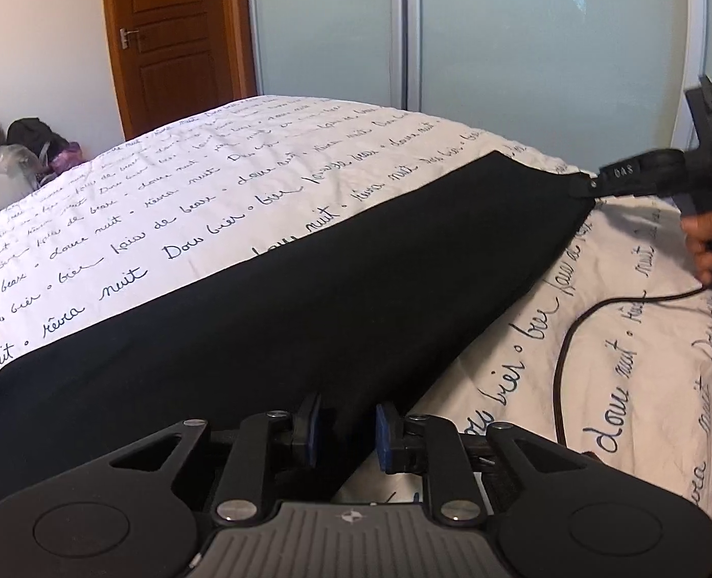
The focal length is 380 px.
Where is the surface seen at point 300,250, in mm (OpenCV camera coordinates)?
(-40, -28, 277)

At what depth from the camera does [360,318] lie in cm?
20.8

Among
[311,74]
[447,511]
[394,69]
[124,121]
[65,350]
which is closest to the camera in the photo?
[447,511]

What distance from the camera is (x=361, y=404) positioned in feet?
0.53

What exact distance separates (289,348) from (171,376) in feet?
0.21

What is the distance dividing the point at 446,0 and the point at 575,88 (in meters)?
0.39

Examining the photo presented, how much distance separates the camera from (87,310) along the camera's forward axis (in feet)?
0.82

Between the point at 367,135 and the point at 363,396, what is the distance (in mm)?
442

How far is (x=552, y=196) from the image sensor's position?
34.0 centimetres

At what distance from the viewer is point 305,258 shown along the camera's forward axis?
0.878ft

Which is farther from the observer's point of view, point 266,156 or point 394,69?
point 394,69

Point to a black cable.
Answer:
(558, 377)

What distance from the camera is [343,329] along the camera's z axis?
202mm

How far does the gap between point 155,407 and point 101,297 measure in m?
0.15

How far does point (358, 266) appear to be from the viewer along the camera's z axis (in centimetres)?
24.5

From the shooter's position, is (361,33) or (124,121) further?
(124,121)

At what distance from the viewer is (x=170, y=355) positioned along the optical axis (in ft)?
0.62

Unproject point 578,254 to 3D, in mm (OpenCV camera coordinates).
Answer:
(189, -32, 286)
